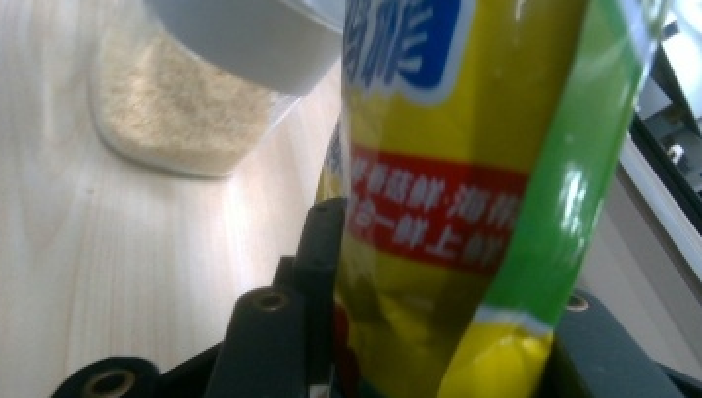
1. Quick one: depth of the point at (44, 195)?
6.1in.
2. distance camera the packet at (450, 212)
2.1in.
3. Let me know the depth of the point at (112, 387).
2.4in.
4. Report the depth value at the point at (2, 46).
6.8in.
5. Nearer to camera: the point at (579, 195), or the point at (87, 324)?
The point at (579, 195).
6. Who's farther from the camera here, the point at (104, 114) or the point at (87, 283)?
The point at (104, 114).
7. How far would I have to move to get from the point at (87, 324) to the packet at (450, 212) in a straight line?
5.5in.
